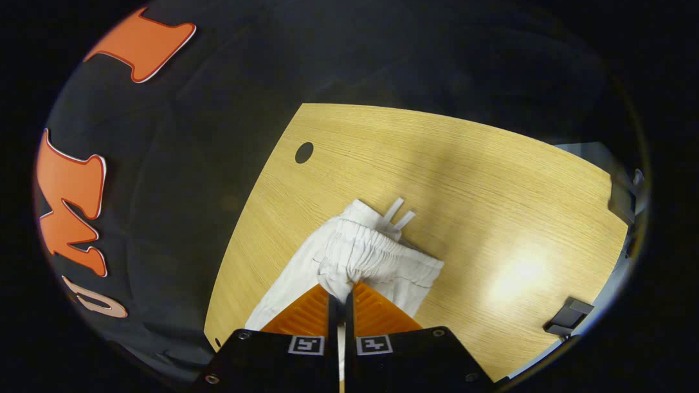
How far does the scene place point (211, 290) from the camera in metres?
0.51

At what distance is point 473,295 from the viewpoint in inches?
7.06

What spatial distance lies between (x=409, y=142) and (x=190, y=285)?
2.417ft

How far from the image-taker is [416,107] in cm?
58.1

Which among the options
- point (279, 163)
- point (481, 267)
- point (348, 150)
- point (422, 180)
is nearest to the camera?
point (481, 267)

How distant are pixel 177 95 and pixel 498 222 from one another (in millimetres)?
570

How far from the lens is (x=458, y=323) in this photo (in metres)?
0.17

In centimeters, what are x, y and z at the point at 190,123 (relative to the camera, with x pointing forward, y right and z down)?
(30.6, -32.9, -17.3)

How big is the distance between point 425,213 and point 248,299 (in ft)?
1.44

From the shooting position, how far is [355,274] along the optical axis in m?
0.14

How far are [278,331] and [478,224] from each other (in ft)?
0.76

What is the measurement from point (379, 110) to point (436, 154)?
0.16m

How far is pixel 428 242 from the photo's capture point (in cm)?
23.5

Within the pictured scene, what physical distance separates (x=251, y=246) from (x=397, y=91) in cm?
62.7

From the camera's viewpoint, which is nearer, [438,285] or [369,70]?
[438,285]

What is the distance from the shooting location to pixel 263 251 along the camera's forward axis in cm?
40.4

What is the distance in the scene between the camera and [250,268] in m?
0.41

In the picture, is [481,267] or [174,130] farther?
[174,130]

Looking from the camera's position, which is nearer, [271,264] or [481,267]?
[481,267]

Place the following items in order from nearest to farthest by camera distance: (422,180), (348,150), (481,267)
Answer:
(481,267), (422,180), (348,150)

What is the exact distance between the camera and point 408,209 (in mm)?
264

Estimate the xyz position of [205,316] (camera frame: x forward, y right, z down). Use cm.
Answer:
(51.0, -54.0, 52.9)

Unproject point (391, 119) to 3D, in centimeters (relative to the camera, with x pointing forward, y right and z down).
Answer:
(32.8, 7.4, -14.9)
